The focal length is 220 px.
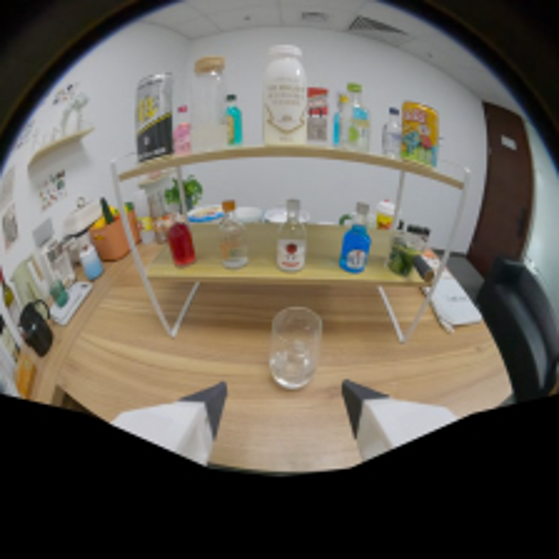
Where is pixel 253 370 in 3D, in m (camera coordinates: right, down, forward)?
(-0.045, 0.154, 0.353)

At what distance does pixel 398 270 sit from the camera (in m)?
0.299

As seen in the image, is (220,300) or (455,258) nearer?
(220,300)

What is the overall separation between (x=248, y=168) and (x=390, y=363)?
198.2cm

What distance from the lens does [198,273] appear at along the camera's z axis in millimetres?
307

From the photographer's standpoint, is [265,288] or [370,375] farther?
[265,288]

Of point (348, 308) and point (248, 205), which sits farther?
point (248, 205)

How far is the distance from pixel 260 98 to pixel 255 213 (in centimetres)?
156.9

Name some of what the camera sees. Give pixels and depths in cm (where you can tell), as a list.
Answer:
- large white jar (285, 93)
- black bag (36, 328)
- clear empty glass (295, 348)
- orange pot (111, 238): 58.8 cm
- dark chair (522, 318)
- two-tier wire shelf (263, 273)

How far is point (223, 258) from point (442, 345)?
0.481 metres

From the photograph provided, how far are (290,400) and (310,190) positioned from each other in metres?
1.974

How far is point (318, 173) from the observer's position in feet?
6.046

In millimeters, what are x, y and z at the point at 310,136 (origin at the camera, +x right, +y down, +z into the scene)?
(277, -1299, 1623)

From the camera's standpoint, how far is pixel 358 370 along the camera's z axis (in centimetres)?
34.6

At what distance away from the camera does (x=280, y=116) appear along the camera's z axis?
184mm

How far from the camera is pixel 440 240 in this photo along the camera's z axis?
214.1cm

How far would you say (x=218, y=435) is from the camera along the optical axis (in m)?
0.253

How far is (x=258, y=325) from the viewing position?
43.7 centimetres
